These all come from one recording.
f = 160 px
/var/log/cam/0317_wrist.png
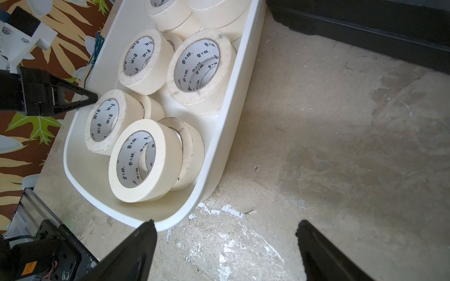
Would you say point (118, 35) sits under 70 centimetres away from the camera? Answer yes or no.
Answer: Yes
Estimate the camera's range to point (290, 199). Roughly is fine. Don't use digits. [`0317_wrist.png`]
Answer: Twenty-one centimetres
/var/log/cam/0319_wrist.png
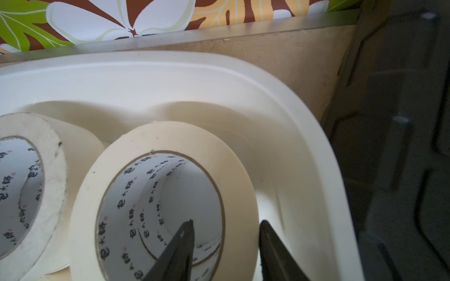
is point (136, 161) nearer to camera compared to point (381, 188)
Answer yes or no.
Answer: No
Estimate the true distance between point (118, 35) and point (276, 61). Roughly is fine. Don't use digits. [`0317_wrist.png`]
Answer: Thirty-four centimetres
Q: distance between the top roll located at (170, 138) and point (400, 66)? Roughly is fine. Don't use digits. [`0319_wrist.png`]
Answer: Fourteen centimetres
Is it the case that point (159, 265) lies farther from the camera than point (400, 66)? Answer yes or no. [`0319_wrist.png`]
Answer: No
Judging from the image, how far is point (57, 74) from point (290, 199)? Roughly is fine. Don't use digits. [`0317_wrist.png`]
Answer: Eighty centimetres
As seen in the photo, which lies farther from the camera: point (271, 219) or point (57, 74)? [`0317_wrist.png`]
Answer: Point (57, 74)
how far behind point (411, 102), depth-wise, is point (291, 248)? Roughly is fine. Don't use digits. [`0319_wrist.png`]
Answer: Three centimetres
